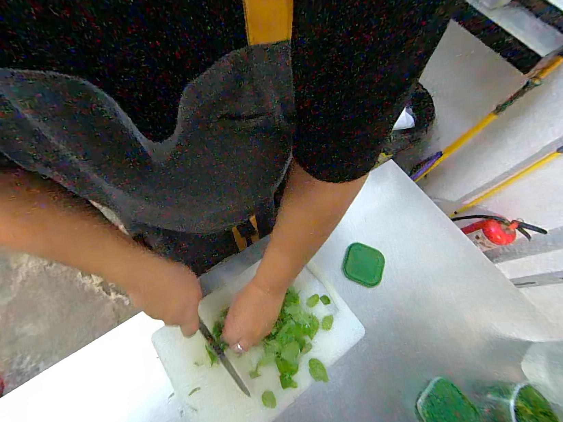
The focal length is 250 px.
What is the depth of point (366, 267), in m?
0.561
